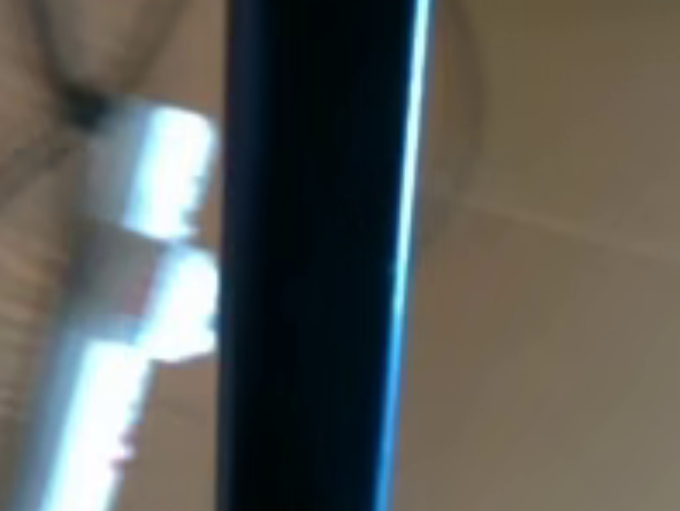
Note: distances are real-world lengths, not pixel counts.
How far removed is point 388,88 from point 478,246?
858 mm

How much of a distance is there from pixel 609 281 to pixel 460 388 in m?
0.141

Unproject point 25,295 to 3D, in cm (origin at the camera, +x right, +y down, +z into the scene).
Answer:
(-12.5, 1.6, 43.7)

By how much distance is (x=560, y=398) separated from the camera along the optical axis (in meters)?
0.882

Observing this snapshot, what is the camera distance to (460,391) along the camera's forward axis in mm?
894

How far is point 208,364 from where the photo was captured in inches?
29.05

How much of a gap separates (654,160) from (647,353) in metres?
0.150

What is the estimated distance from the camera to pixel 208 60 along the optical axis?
0.569m

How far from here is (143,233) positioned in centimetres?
47.8

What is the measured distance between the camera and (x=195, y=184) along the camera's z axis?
523 millimetres

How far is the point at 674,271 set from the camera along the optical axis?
2.901 ft

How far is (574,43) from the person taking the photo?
3.025 feet

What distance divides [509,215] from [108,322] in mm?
500

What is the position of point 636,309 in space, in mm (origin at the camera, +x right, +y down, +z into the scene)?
(225, 43, 884)

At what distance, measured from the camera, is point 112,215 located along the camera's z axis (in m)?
0.481

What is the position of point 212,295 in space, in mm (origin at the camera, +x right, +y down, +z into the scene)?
(-57, 18, 489)

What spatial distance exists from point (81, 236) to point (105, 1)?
0.324 feet
